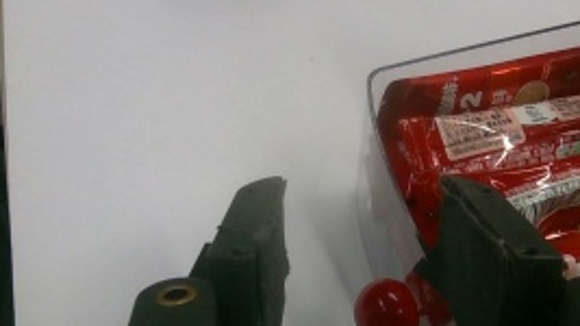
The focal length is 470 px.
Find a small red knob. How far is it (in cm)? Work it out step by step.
Pixel: (385, 305)
Edges: (355, 311), (418, 311)
Apparent size = 418 - 355 = 63 px
Physical size ≈ 1.3 cm
Distance = focal length × physical size / apparent size = 470 × 1.3 / 63 = 9.7 cm
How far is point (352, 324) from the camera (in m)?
0.154
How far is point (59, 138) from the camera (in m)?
0.174
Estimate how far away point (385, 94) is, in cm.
13.6
